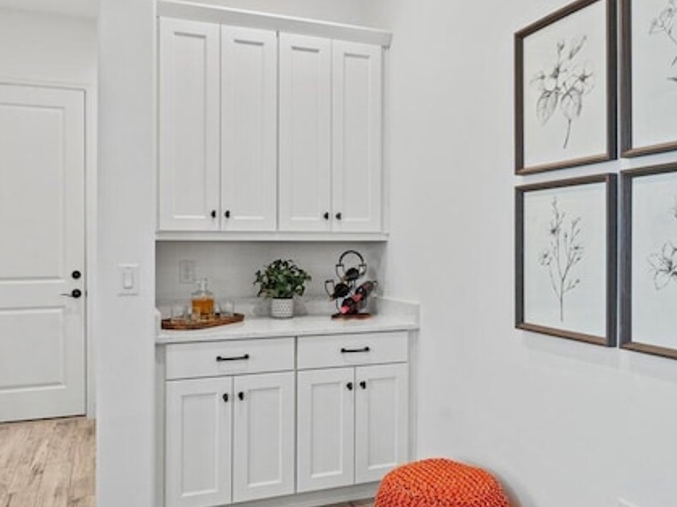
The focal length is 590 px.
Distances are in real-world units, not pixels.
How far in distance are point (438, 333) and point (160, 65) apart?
177 centimetres

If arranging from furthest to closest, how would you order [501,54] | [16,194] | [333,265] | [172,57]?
[16,194]
[333,265]
[172,57]
[501,54]

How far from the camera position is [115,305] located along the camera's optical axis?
2330 millimetres

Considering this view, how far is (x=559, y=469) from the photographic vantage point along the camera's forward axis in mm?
2003

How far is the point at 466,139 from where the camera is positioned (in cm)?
252

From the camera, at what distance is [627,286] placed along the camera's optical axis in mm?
1744

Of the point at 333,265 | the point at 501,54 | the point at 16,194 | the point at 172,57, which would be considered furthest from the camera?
the point at 16,194

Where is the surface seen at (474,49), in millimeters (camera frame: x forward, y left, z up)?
(2468, -563, 849)

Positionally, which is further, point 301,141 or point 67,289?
point 67,289

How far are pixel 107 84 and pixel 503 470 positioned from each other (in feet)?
7.04

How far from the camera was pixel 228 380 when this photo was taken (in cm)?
258

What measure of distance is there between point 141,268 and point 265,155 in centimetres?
90

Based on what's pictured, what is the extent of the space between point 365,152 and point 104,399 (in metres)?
1.75

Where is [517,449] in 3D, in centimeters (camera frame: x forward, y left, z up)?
(219, -66, -73)

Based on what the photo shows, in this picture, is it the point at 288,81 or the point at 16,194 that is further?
the point at 16,194

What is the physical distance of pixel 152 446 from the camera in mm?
2391

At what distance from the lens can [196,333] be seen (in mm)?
2560

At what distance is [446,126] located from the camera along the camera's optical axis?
2652 mm

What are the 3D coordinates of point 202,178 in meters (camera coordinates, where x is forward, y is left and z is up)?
(2.80, 0.65, 0.36)

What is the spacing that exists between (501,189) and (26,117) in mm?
3322

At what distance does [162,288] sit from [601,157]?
7.06 ft

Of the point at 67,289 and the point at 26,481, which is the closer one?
the point at 26,481

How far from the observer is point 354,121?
10.2 feet
